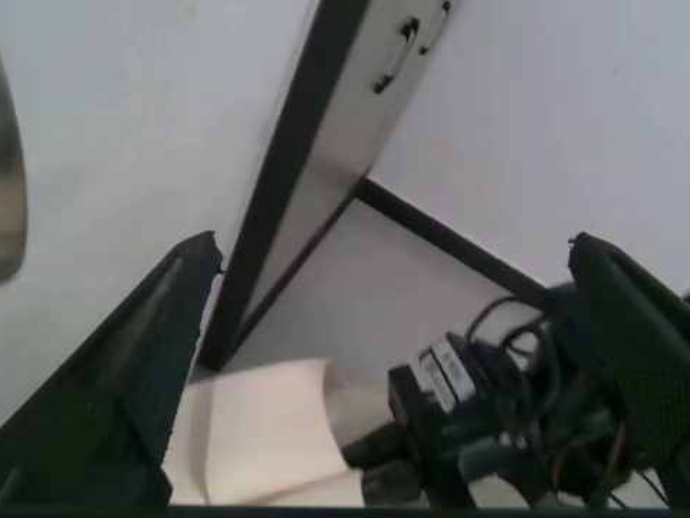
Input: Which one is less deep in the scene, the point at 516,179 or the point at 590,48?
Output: The point at 590,48.
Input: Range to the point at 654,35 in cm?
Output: 73 centimeters.
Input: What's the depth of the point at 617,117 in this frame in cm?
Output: 80 centimeters.
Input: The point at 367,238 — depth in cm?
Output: 104 centimeters.
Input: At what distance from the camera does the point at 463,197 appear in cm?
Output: 98 centimeters.
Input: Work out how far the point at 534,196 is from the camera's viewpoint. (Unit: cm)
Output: 92 centimeters.
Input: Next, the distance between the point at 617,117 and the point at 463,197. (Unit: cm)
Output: 31 centimeters.
